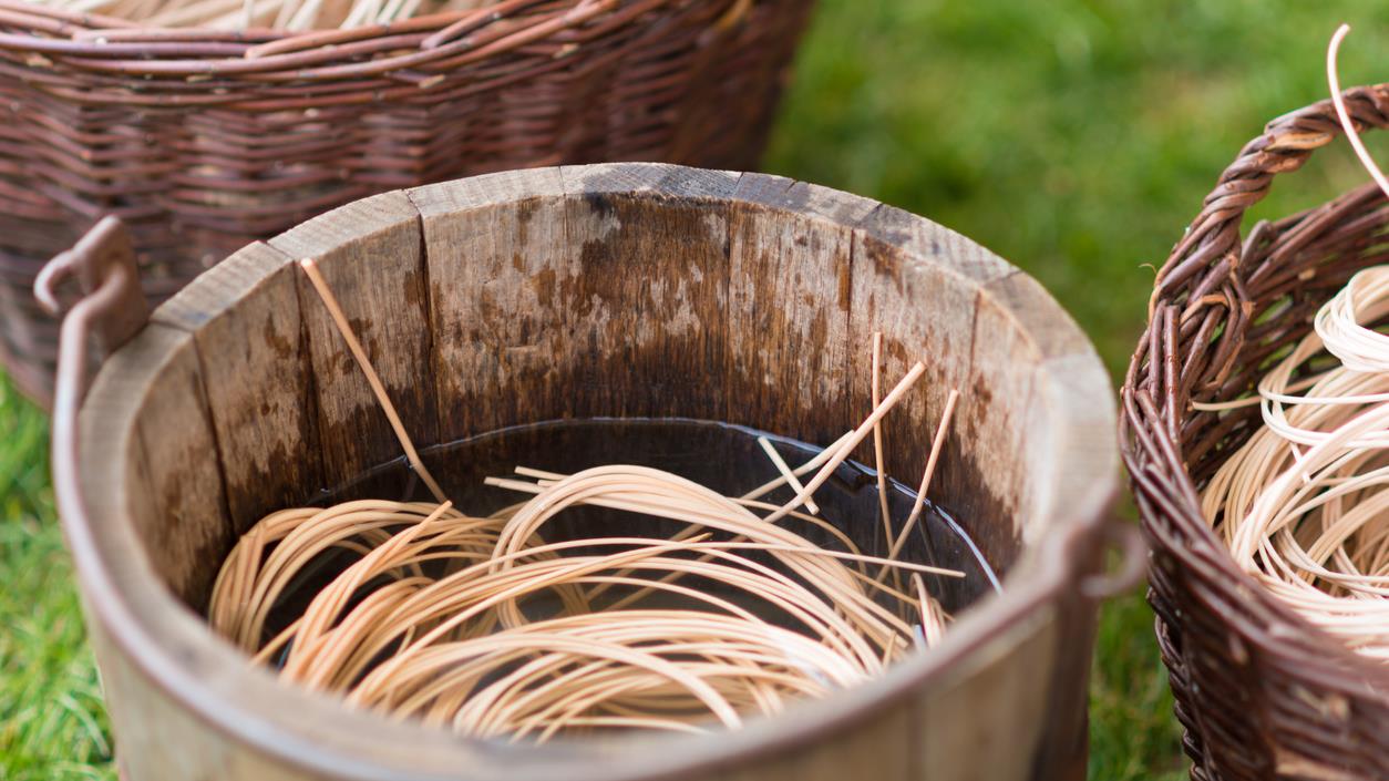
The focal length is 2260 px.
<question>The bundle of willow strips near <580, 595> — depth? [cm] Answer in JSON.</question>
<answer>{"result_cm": 77.3}</answer>
